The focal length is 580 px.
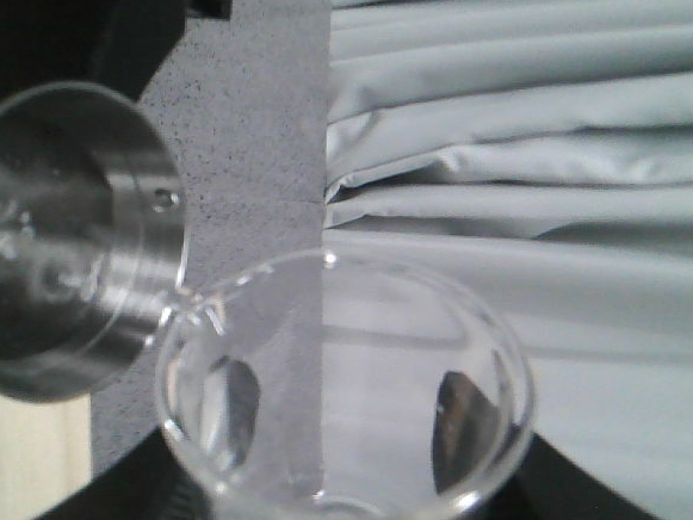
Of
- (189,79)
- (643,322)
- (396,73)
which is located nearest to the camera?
(189,79)

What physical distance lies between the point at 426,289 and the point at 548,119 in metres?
0.456

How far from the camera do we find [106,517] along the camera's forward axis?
0.068 m

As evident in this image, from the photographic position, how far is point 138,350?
100 mm

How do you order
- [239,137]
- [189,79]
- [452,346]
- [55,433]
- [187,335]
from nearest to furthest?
[187,335]
[452,346]
[55,433]
[189,79]
[239,137]

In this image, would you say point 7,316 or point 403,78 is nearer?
point 7,316

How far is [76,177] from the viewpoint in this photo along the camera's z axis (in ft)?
0.344

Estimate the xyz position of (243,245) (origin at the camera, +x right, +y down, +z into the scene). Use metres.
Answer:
(-0.086, -0.013, 0.490)

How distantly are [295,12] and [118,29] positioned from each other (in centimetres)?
47.9

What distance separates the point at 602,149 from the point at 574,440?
0.276 metres

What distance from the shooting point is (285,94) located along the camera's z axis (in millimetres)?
542

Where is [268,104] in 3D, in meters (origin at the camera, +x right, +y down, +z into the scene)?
(-0.068, -0.137, 0.514)

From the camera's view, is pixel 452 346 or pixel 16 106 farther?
pixel 452 346

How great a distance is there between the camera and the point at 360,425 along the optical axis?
0.107m

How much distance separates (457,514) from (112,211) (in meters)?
0.081

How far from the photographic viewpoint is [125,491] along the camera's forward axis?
0.241 ft

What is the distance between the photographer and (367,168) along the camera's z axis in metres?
0.600

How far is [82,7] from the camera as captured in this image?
10.3 centimetres

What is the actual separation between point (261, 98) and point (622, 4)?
0.320 metres

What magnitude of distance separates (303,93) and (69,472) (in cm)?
39.5

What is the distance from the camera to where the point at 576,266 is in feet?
1.751

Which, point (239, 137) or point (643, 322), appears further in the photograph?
point (643, 322)

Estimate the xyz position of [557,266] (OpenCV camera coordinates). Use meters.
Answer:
(0.194, 0.006, 0.539)
